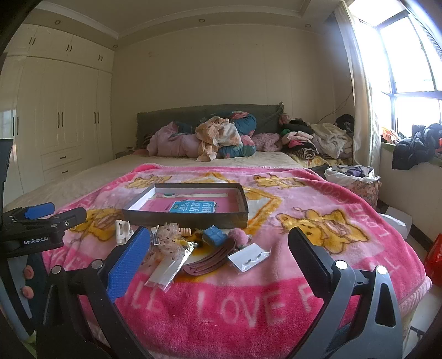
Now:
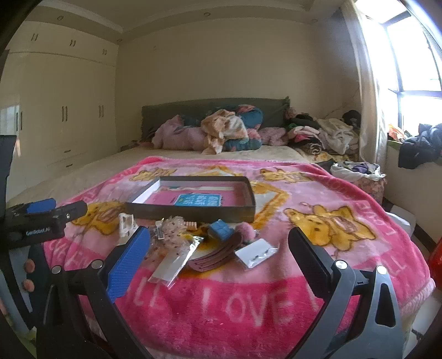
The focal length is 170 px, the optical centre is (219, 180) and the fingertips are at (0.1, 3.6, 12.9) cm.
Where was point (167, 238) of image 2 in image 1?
[163, 244]
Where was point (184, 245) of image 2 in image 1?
[179, 250]
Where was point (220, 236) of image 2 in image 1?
[214, 241]
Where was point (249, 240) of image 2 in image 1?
[242, 245]
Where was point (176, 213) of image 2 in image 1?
[171, 220]
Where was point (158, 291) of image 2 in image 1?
[155, 294]
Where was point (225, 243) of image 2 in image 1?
[218, 248]
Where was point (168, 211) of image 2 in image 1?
[163, 217]
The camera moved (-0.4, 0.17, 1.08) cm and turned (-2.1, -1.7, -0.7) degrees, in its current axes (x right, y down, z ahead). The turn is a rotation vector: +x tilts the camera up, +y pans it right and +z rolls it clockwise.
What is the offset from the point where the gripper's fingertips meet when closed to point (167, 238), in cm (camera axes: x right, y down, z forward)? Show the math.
In image 1: (163, 244)
Lens distortion: small
Corrected for the turn = (163, 244) rotated by (2.1, 1.7, 0.7) degrees = (168, 236)
Shift in y = 236 - 238 = -2 px, too small to triangulate
Depth ~ 25.2 cm
Right of the camera ~ -8.4 cm
Down from the camera ~ 9.3 cm
Offset = (right, down, depth) - fingertips = (-8.4, 9.3, 25.2) - (0.1, 3.6, 12.9) = (-8.5, 5.7, 12.3) cm
Would closing now pinch that exact spot? no
